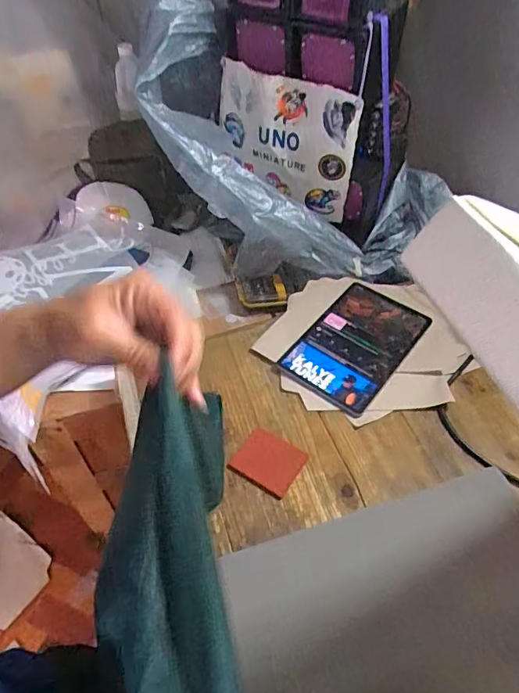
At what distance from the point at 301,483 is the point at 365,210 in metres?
0.569

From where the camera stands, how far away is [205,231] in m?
1.168

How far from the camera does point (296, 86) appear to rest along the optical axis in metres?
0.831

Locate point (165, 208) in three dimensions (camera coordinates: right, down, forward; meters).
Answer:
(-0.226, -0.331, 1.165)

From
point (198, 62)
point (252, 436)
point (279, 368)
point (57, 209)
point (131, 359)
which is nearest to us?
point (131, 359)

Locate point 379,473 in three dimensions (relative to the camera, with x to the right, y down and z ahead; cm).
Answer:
(17.0, 18.0, 68.9)

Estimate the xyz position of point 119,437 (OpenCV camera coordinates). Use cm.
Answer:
(-27.2, 17.7, 94.1)

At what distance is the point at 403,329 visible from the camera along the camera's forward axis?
2.756 ft

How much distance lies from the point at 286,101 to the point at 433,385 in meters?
0.551

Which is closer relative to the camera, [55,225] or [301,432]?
[301,432]

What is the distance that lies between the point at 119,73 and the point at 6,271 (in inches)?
22.72

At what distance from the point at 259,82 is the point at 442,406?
618mm

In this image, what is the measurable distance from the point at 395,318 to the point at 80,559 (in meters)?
1.129

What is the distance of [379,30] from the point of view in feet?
2.504

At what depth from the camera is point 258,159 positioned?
957mm

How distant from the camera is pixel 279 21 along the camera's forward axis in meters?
0.802

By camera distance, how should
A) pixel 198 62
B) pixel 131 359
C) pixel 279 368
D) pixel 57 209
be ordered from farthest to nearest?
1. pixel 57 209
2. pixel 198 62
3. pixel 279 368
4. pixel 131 359

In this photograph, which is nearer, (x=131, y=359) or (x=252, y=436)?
(x=131, y=359)

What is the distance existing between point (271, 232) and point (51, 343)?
62.5 centimetres

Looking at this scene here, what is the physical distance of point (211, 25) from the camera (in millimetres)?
835

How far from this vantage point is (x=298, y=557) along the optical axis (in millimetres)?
492

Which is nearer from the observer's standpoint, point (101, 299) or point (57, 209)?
point (101, 299)

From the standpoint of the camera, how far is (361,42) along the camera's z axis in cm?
73.6
